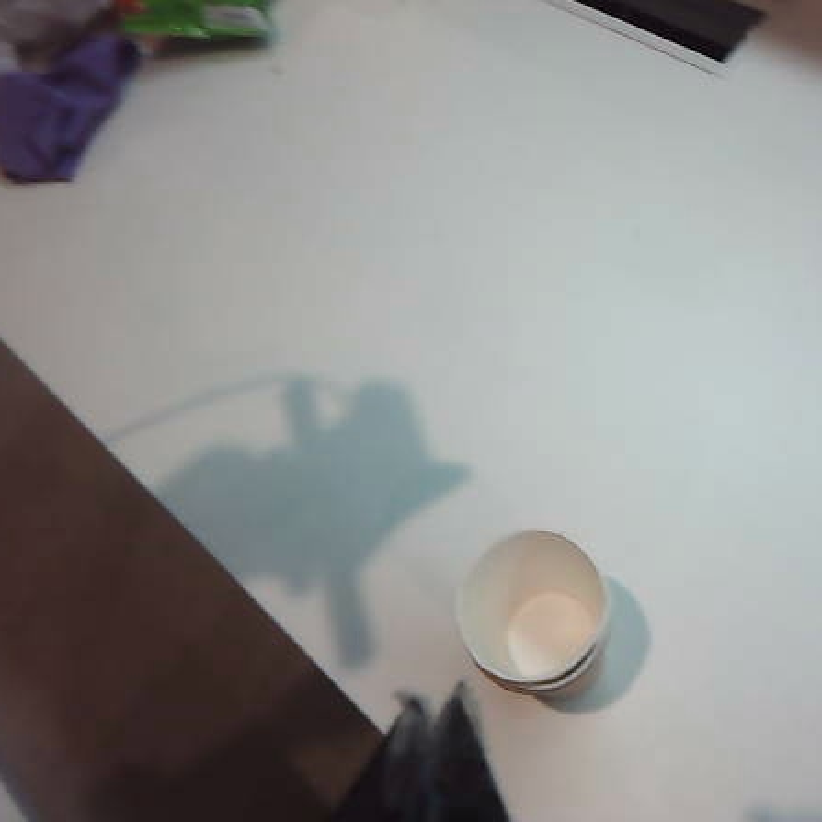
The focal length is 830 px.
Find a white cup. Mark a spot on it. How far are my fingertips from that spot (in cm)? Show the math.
Where the fingertips would meet: pixel (440, 703), depth ≈ 9.6 cm
White cup: pixel (534, 600), depth ≈ 49.8 cm
Ahead = object depth - fingertip depth = 49.8 - 9.6 = 40.2 cm
Right of the fingertips ≈ 1.8 cm
Down from the fingertips ≈ 9.5 cm
Distance = sqrt(ahead^2 + right^2 + down^2) = sqrt(40.2^2 + 1.8^2 + 9.5^2) = 41.3 cm
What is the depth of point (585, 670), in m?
0.41
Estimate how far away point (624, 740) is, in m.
0.48
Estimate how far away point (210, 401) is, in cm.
63.7
